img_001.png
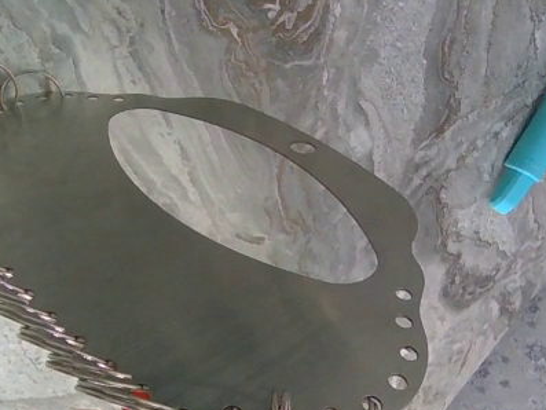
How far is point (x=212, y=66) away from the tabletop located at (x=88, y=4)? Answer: About 6.2 cm.
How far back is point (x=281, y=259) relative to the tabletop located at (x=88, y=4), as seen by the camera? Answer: By about 13.0 cm.
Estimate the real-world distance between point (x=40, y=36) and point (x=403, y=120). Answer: Looks like 23.1 cm.
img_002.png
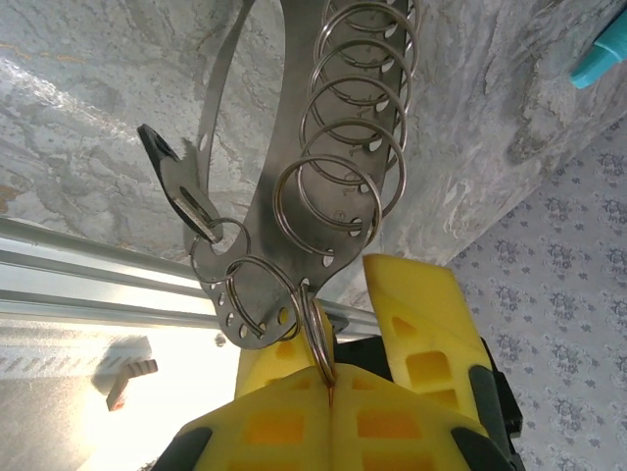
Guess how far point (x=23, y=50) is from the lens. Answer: 14.5 cm from the camera.
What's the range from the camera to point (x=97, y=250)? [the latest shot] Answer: Close to 23.5 cm.
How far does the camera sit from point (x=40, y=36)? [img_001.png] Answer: I'd say 19.9 cm.
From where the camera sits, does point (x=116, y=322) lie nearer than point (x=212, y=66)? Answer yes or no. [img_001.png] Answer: Yes
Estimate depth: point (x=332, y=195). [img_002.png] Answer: It's about 11.4 cm away.
